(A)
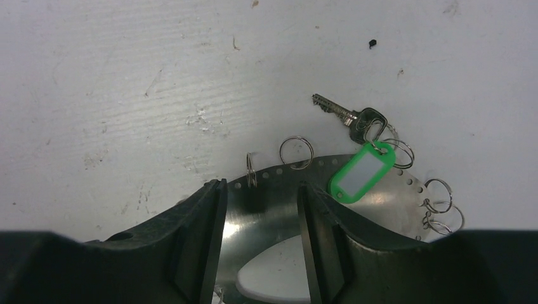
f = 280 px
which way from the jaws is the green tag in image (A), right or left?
right
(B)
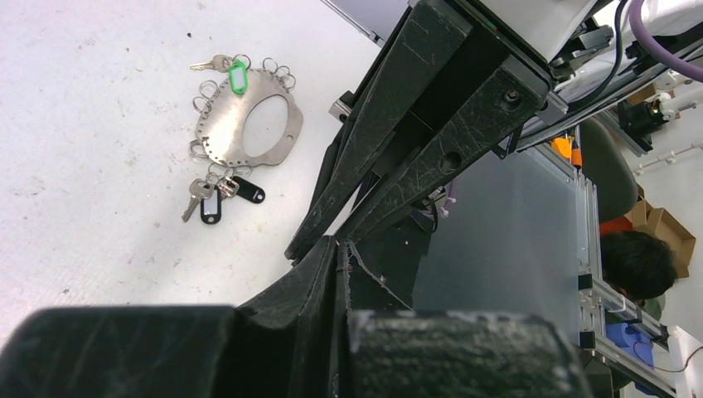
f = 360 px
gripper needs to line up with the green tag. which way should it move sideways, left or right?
left
